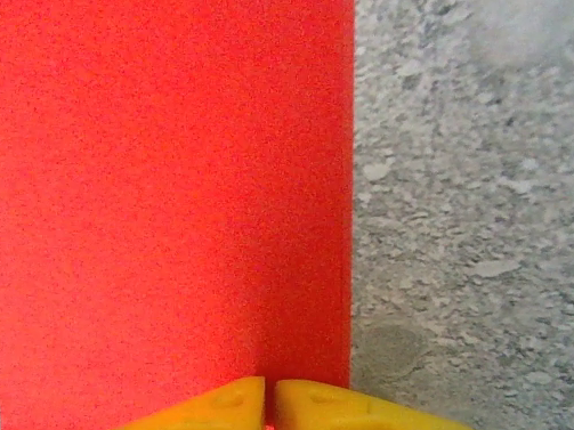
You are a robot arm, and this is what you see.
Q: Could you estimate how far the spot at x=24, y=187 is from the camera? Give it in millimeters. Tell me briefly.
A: About 91 mm.
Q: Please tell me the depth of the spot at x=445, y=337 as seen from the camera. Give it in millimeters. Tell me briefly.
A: It's roughly 73 mm from the lens.
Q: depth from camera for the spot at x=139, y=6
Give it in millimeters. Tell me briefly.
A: About 69 mm from the camera.
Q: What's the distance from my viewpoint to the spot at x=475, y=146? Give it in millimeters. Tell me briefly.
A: The spot at x=475, y=146 sits about 61 mm away.
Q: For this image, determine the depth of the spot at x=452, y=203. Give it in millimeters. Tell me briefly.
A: Somewhere near 65 mm.
